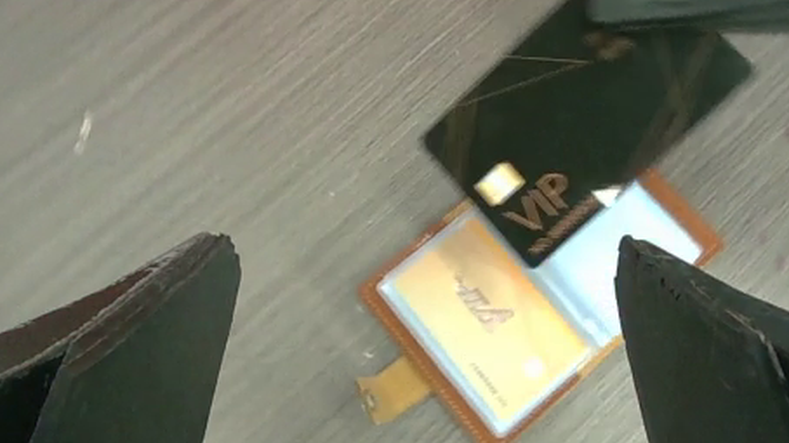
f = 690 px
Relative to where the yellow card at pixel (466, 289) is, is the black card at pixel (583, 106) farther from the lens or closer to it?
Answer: closer
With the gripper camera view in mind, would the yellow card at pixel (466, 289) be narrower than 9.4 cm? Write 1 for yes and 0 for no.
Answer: 1
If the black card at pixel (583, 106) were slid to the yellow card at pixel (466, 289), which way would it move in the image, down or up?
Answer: down
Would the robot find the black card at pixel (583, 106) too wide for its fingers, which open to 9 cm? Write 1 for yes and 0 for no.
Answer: 0
